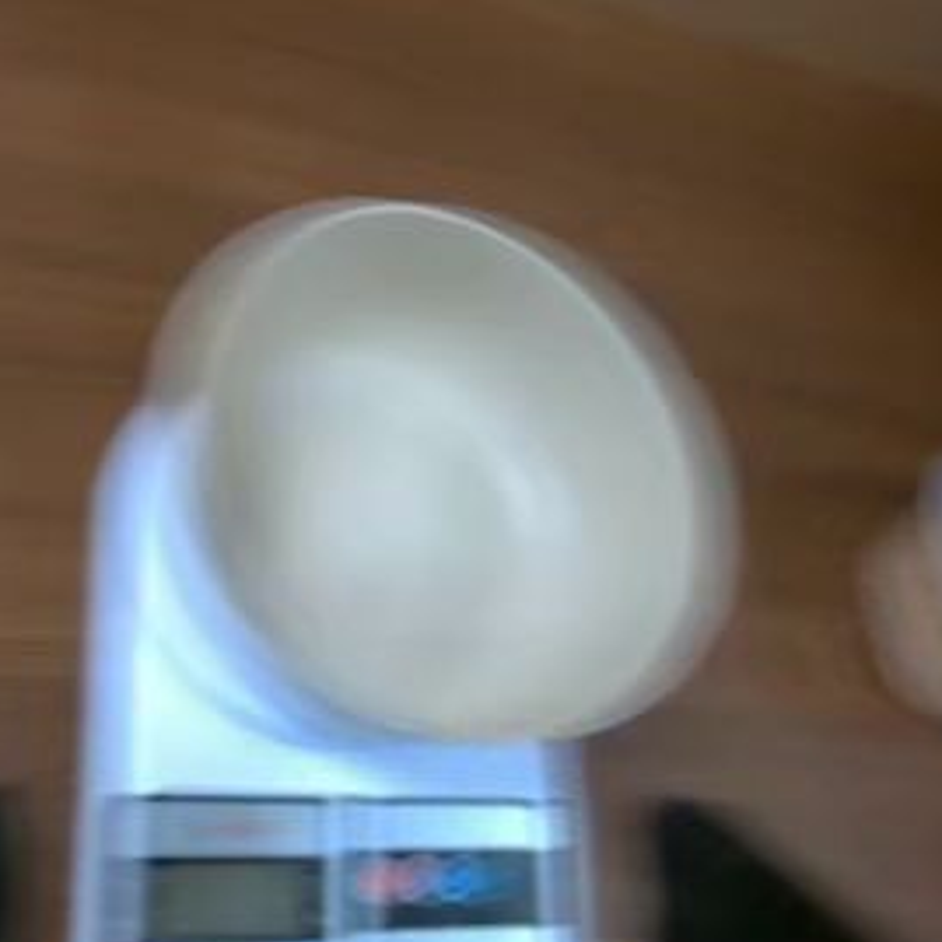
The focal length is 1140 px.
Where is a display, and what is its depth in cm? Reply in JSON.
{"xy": [222, 901], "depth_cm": 32.8}
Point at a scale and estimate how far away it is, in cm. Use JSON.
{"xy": [330, 866], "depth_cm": 34.2}
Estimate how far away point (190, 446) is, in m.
0.302
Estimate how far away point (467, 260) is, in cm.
36.8
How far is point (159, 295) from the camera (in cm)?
43.4
